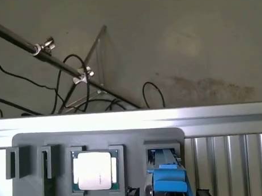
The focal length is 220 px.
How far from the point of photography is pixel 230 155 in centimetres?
25.7

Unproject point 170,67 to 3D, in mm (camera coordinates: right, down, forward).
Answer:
(202, -154, 1130)

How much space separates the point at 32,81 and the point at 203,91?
87.9 centimetres

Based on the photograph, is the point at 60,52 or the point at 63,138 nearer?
the point at 63,138

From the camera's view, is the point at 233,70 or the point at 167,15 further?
the point at 167,15

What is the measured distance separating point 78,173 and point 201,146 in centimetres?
14.7

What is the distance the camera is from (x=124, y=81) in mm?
1141

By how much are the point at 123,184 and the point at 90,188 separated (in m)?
0.037

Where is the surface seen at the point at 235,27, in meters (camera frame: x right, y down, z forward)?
(0.538, -0.366, 1.129)

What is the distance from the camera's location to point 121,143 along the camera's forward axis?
10.45 inches

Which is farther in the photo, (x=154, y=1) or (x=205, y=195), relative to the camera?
(x=154, y=1)

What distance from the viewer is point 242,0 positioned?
1147 mm

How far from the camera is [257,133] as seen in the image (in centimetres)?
25.8

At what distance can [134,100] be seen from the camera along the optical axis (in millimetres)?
1121

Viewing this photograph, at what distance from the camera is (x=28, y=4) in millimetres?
1267

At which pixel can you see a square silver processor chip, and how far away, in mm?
[94,170], 250 mm

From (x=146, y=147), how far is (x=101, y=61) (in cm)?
97.8

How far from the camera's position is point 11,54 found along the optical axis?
1.238 meters
